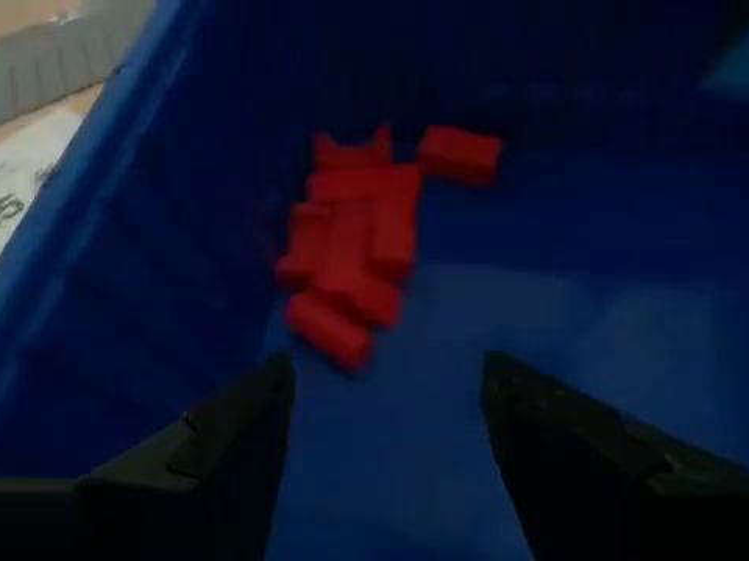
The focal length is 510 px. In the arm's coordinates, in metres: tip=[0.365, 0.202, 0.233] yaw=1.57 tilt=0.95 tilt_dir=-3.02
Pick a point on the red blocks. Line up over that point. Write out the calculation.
Red blocks: at (353, 257)
Where the gripper would land: (429, 528)
Error right in the picture ≈ -0.037 m
Error up in the picture ≈ 0.174 m
Picture right, in the arm's axes = (cos(yaw), sin(yaw)) = (cos(1.57), sin(1.57)) = (0.001, 1.000)
Picture up, in the arm's axes = (-sin(yaw), cos(yaw)) = (-1.000, 0.001)
Move = error right · picture right + error up · picture up = -0.037 · (0.001, 1.000) + 0.174 · (-1.000, 0.001) = (-0.174, -0.037) m
New position = tip + move = (0.365, 0.202) + (-0.174, -0.037) = (0.191, 0.165) m
Length of the move = √((-0.174)² + (-0.037)²) = 0.178 m
Already lined up (within 0.02 m)? 0.178 ≥ 0.02, so no
